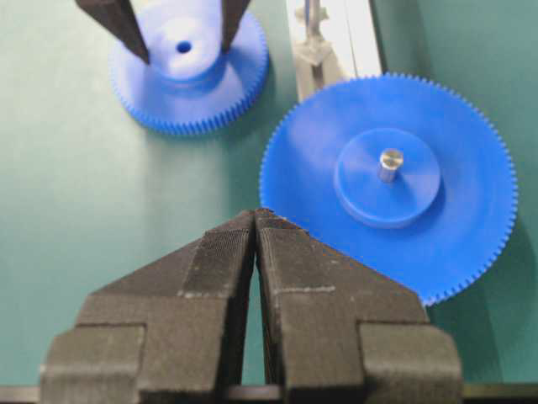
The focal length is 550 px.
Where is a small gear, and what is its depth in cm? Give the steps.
Pixel: (195, 87)
Edges: (111, 67), (266, 67)
Size in the image = 266 − 111 = 155 px
Real size ≈ 11.9 cm
Distance = focal length × real size / size in the image = 550 × 11.9 / 155 = 42.2 cm
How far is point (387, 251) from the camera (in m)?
0.307
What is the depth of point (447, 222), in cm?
30.9
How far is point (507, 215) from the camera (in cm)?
30.8
